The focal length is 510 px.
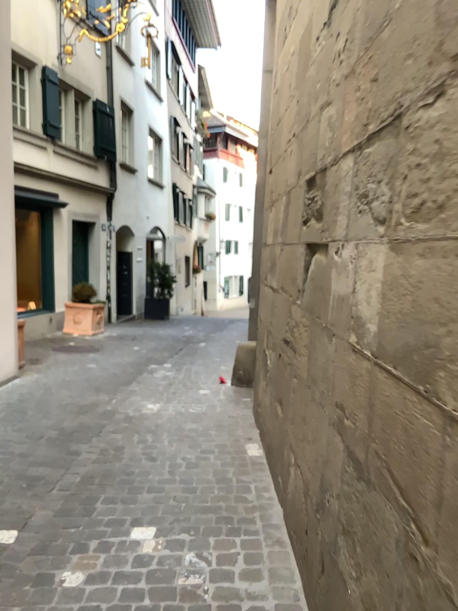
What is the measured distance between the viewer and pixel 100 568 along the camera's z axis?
211cm

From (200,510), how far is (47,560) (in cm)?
74

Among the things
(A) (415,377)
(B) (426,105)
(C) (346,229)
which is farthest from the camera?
(C) (346,229)

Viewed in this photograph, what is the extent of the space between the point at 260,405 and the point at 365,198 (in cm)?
237

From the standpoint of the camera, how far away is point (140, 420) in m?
4.04

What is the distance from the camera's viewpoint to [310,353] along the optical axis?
2115 mm

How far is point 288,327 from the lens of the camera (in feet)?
8.98

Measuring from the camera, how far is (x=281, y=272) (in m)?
3.19

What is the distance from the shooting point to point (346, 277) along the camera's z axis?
5.37 ft

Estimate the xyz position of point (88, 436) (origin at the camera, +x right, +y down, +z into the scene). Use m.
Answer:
(-0.99, 0.98, 3.63)

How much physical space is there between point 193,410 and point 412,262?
137 inches

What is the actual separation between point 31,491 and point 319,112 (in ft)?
8.03

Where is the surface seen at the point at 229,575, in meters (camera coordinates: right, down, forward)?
(0.00, 1.11, 2.05)

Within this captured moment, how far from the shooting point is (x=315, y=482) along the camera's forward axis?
1885 millimetres

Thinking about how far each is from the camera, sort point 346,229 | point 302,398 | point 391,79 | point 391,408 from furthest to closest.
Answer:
point 302,398, point 346,229, point 391,79, point 391,408

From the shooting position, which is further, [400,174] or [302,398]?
[302,398]

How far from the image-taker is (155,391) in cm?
493

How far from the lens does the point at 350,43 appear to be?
1782mm

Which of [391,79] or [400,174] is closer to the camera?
[400,174]

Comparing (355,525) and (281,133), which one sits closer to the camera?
(355,525)

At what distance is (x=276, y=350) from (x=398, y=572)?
2.10 m

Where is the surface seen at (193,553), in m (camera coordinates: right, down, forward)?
(-0.15, 1.09, 2.19)

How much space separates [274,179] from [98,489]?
2.34 meters
